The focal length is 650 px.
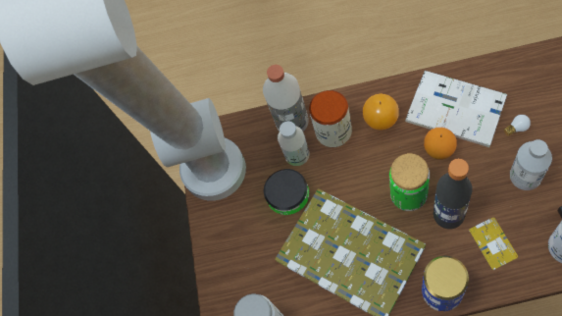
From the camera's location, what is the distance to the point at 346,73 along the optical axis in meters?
2.122

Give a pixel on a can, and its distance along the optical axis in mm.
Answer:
[444,283], 1058 mm

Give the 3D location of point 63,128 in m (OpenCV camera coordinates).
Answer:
(-0.340, -0.047, 1.062)

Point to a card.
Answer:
[493,243]

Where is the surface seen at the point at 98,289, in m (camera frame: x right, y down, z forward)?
(-0.282, 0.205, 1.052)

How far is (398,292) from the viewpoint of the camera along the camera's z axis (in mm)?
1159

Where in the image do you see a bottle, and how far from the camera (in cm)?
[452,195], 106.2 cm

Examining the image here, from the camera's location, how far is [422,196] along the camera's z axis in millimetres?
1172

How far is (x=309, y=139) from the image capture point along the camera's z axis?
1.325m

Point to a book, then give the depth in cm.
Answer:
[351,254], 120.1 cm

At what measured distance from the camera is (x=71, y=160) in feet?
3.488

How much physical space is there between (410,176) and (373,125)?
17.9 cm

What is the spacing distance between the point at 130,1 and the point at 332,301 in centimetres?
157.8

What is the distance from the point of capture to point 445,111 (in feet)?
4.220

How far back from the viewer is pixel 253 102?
213.6 cm

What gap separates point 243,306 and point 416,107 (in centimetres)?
53.1

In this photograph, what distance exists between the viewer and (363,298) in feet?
3.826

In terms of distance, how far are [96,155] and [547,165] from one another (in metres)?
0.794

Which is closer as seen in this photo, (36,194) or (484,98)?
(36,194)
